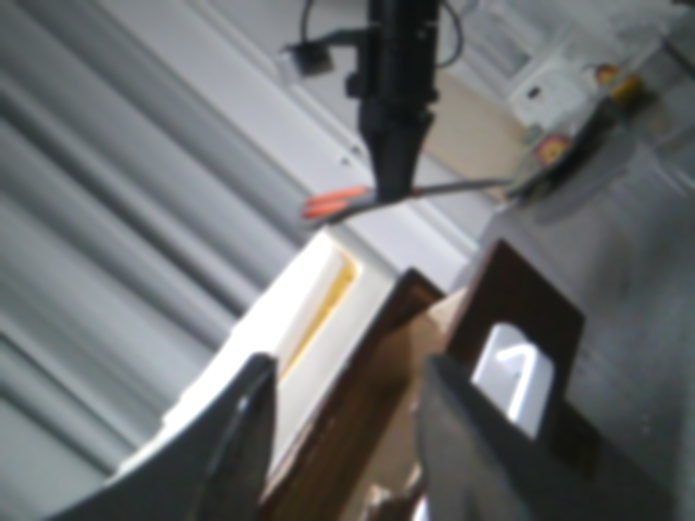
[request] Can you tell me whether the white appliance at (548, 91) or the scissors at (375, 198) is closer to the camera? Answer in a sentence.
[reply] Of the white appliance at (548, 91) and the scissors at (375, 198), nearest the camera position is the scissors.
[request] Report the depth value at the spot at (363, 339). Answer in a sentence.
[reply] The camera's distance to the spot at (363, 339) comes out to 37.3 centimetres.
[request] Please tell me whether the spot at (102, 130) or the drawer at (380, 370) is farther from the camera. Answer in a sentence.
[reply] Of the spot at (102, 130) and the drawer at (380, 370), the more remote from the camera is the spot at (102, 130).
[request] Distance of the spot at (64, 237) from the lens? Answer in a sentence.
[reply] The spot at (64, 237) has a depth from the camera of 86.2 centimetres.
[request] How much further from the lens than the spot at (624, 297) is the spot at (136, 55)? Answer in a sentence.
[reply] The spot at (136, 55) sits deeper in the scene than the spot at (624, 297), by 53.8 centimetres.
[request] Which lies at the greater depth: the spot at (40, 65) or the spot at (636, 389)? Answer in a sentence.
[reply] Out of the spot at (40, 65) and the spot at (636, 389), the one further from the camera is the spot at (40, 65).
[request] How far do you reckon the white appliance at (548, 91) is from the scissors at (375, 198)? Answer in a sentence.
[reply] The Euclidean distance from the white appliance at (548, 91) to the scissors at (375, 198) measures 82.7 centimetres.
